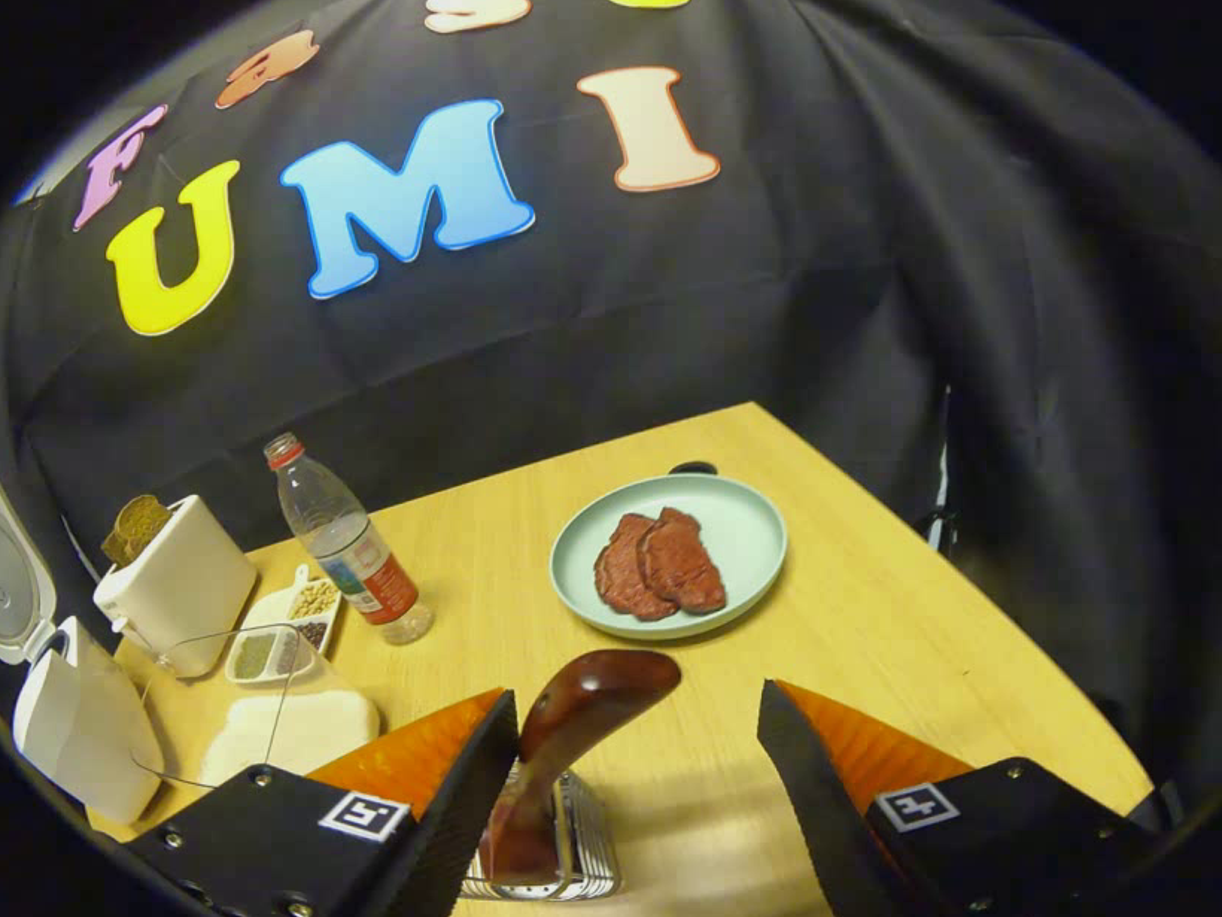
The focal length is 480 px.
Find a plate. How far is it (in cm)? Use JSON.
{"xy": [744, 531], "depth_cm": 40.6}
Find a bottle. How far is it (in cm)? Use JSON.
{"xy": [327, 519], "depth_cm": 32.2}
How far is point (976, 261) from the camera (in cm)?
46.9
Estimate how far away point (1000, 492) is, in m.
0.57
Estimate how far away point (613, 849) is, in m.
0.20
